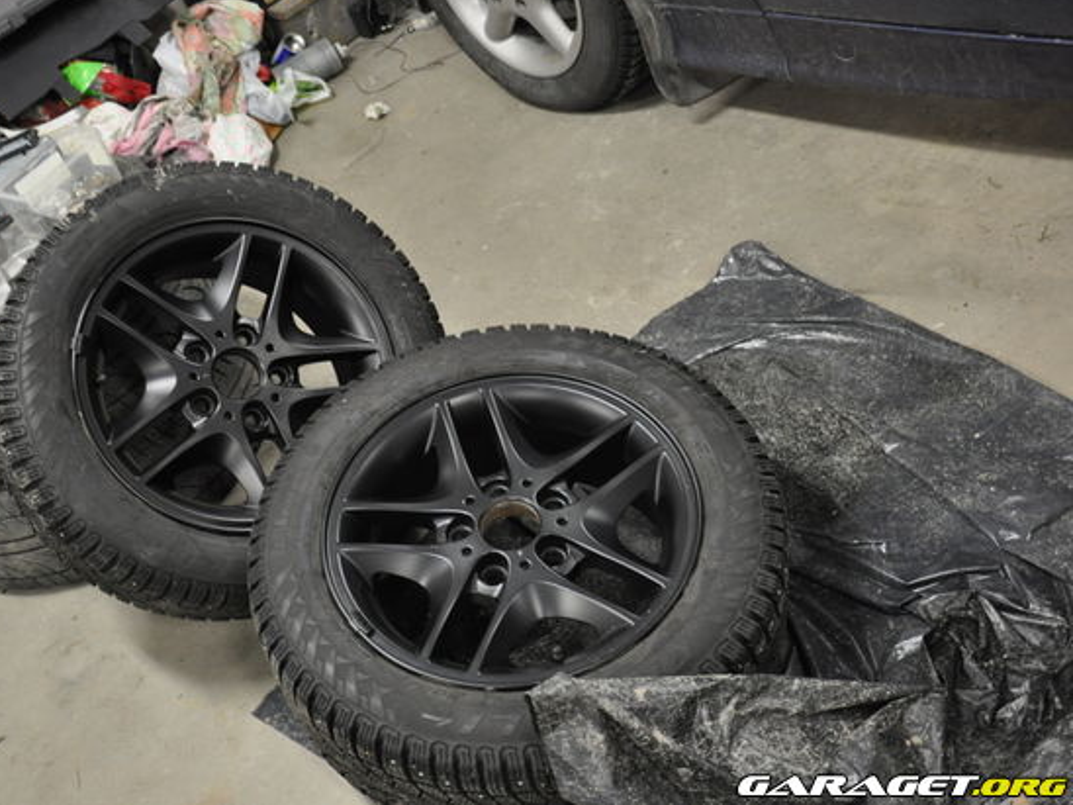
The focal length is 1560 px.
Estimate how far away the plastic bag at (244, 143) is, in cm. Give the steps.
Edge pixels: (206, 144), (274, 145)
True span ≈ 15.0 cm
Span in the image = sqrt((274 - 206)^2 + (145 - 144)^2) = 68 px
Depth = focal length * true span / span in the image = 1560 * 15.0 / 68 = 344.1 cm
